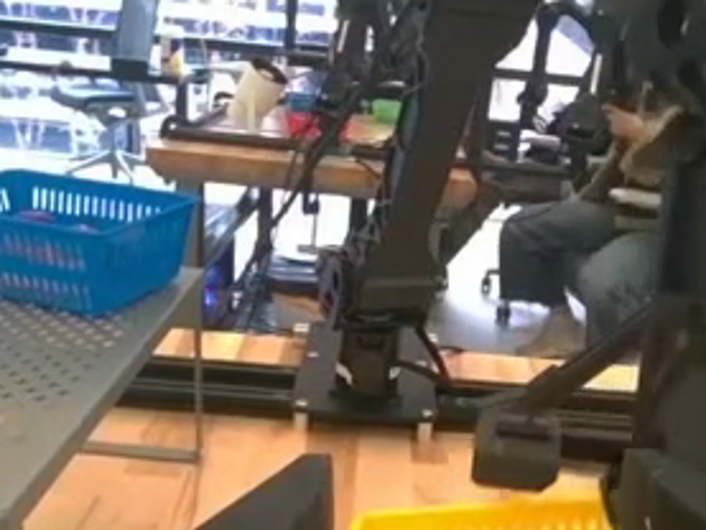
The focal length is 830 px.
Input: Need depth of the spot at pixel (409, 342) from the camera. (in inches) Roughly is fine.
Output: 31 inches.
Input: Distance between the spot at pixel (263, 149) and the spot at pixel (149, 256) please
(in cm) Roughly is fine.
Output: 154 centimeters.
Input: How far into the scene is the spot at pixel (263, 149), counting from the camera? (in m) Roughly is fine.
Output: 2.04 meters.
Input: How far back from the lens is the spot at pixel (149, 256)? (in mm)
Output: 523 millimeters.
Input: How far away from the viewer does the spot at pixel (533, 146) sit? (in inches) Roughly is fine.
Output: 101 inches.
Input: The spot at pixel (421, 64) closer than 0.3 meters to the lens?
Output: No.
